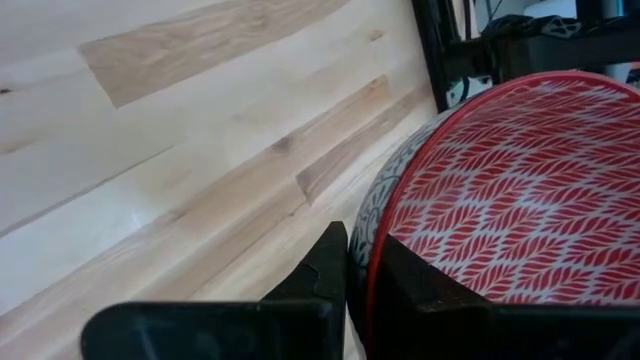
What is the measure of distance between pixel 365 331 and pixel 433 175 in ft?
0.21

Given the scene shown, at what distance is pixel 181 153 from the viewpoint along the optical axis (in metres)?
0.27

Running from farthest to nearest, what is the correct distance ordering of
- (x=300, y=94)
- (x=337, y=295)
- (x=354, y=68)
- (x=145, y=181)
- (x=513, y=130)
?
1. (x=354, y=68)
2. (x=300, y=94)
3. (x=145, y=181)
4. (x=513, y=130)
5. (x=337, y=295)

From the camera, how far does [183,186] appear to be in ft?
0.91

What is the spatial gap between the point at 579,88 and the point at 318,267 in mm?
101

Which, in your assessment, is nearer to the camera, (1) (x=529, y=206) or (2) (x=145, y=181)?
(1) (x=529, y=206)

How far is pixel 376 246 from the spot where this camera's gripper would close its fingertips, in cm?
2.7

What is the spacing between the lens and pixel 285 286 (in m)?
0.06

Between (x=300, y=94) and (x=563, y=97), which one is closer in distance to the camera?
(x=563, y=97)

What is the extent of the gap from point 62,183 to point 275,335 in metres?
0.26

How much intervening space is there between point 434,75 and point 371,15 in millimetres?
148

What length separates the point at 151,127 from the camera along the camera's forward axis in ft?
0.84

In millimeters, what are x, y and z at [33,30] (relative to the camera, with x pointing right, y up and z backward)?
(-186, 97, -206)

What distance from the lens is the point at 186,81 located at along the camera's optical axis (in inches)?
10.59

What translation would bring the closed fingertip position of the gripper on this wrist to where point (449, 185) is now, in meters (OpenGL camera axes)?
(0.038, 0.017, -0.017)

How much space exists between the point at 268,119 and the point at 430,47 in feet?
0.95

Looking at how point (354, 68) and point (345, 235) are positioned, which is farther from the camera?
point (354, 68)

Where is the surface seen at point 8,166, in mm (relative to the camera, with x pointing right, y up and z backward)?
(-202, 10, -206)

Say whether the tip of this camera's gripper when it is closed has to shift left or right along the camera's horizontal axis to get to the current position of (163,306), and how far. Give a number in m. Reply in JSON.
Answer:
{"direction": "left", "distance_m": 0.028}

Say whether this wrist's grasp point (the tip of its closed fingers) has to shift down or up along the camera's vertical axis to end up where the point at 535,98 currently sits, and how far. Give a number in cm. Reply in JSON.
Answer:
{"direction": "up", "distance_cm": 4.6}

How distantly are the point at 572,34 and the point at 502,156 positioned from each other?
35.4 centimetres

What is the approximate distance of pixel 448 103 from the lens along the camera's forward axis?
50.2cm

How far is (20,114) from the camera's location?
206 millimetres

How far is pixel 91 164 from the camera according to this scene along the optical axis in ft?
0.77

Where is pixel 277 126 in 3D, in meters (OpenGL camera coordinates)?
(-0.048, 0.056, -0.330)

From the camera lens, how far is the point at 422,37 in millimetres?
468

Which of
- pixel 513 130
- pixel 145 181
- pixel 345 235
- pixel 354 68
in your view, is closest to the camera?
pixel 345 235
